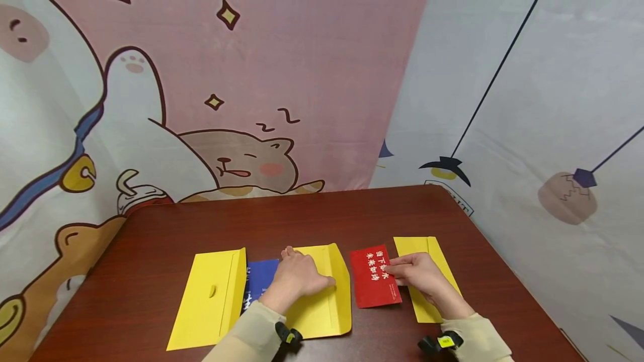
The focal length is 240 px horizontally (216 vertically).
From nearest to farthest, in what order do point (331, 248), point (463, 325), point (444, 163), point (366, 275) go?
point (463, 325), point (366, 275), point (331, 248), point (444, 163)

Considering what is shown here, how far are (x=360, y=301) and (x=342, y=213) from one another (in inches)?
10.98

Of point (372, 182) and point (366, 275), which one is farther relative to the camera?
point (372, 182)

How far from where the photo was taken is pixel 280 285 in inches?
16.89

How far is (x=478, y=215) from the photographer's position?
2.204ft

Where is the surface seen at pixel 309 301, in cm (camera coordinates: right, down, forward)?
(-1.3, 27.8, 49.7)

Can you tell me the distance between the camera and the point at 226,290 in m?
0.53

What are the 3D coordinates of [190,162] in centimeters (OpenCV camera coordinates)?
(-34.1, -5.9, 64.5)

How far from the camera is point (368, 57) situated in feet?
1.58

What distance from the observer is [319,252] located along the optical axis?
599 mm

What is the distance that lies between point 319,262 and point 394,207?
12.39 inches

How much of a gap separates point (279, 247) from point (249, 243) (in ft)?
0.27

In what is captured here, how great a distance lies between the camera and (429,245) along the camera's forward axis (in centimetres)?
60.6

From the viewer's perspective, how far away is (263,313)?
1.243 ft

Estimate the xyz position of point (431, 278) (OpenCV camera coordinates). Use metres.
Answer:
(0.218, 0.200, 0.444)

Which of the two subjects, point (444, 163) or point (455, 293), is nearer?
point (455, 293)

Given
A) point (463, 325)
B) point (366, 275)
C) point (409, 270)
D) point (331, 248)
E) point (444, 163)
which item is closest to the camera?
point (463, 325)

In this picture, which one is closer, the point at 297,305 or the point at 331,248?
the point at 297,305

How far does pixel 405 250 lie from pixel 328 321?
0.877ft

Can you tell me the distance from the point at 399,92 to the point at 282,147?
1.050 ft

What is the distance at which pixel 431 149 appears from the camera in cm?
70.0

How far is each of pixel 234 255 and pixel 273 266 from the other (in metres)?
0.11

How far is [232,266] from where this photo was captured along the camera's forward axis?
0.58 metres
